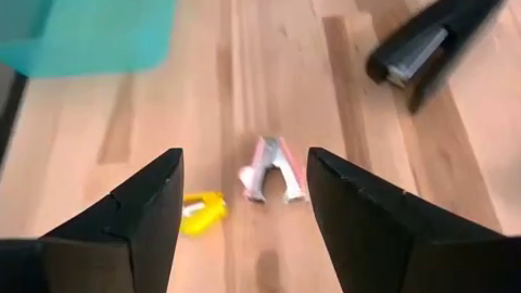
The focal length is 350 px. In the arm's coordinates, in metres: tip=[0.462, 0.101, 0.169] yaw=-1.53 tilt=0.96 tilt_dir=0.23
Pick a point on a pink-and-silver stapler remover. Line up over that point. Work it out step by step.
Pink-and-silver stapler remover: pixel (288, 175)
Going straight down, the gripper lands at: (295, 255)
Offset right in the picture ≈ 0.002 m
Offset up in the picture ≈ 0.052 m
Picture right, in the arm's axes = (cos(yaw), sin(yaw)) = (cos(-1.53), sin(-1.53)) = (0.041, -0.999)
Picture up, in the arm's axes = (-sin(yaw), cos(yaw)) = (0.999, 0.041)
Move = offset right * picture right + offset up * picture up = 0.002 * (0.041, -0.999) + 0.052 * (0.999, 0.041) = (0.052, 0.000) m
New position = tip + move = (0.462, 0.101) + (0.052, 0.000) = (0.514, 0.101) m
Distance to move = sqrt(0.052^2 + 0.000^2) = 0.052 m
Lined up before moving (within 0.02 m)? 0.052 >= 0.02, so no
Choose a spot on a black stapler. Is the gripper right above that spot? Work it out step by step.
Black stapler: pixel (433, 42)
Going straight down, the gripper lands at: (295, 255)
Offset right in the picture ≈ 0.126 m
Offset up in the picture ≈ 0.145 m
Picture right, in the arm's axes = (cos(yaw), sin(yaw)) = (cos(-1.53), sin(-1.53)) = (0.041, -0.999)
Picture up, in the arm's axes = (-sin(yaw), cos(yaw)) = (0.999, 0.041)
Move = offset right * picture right + offset up * picture up = 0.126 * (0.041, -0.999) + 0.145 * (0.999, 0.041) = (0.150, -0.120) m
New position = tip + move = (0.462, 0.101) + (0.150, -0.120) = (0.612, -0.019) m
Distance to move = sqrt(0.150^2 + (-0.120)^2) = 0.192 m
Lined up (within 0.02 m)? 0.192 >= 0.02, so no
